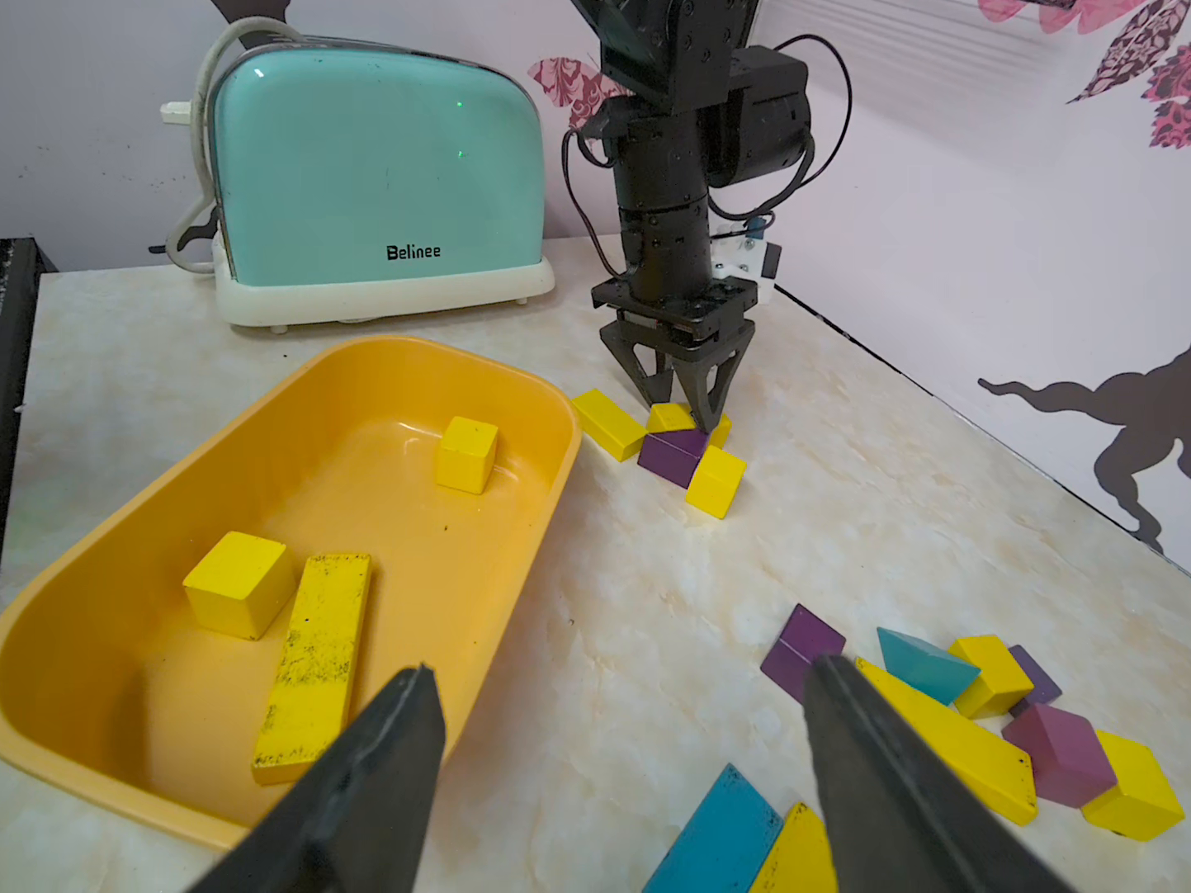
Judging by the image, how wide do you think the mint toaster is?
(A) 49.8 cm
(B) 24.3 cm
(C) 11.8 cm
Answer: B
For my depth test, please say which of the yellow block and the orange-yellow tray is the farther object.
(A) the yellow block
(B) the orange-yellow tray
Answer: A
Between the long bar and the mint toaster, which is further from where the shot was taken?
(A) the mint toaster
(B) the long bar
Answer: A
